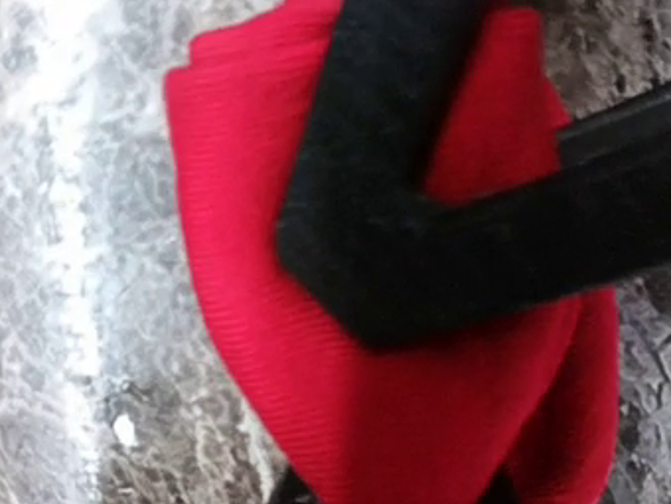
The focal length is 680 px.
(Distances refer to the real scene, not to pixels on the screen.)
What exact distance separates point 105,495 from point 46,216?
0.137 ft

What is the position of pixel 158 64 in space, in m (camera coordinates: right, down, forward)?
(-0.024, -0.025, 0.087)

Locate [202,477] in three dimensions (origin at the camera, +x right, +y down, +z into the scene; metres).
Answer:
(-0.020, 0.033, 0.095)

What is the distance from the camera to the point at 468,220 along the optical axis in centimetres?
5.5

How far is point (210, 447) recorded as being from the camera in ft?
0.310

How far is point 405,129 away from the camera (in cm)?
5.4

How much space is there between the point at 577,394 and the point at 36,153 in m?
0.080

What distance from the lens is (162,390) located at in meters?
0.093

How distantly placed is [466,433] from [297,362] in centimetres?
1.7

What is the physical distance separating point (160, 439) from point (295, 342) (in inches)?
1.66

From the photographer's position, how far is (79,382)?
91mm

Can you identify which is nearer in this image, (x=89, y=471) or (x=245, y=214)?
(x=245, y=214)

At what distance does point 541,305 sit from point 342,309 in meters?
0.018

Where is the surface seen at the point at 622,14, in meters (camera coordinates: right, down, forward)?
(0.044, -0.036, 0.092)

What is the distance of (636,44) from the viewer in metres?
0.093

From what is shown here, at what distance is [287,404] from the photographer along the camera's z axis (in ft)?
0.207

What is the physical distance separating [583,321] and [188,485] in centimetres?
6.0

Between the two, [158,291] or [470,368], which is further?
[158,291]

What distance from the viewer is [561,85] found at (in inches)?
3.65

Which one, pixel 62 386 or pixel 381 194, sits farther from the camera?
pixel 62 386

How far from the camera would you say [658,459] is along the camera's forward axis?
0.337ft
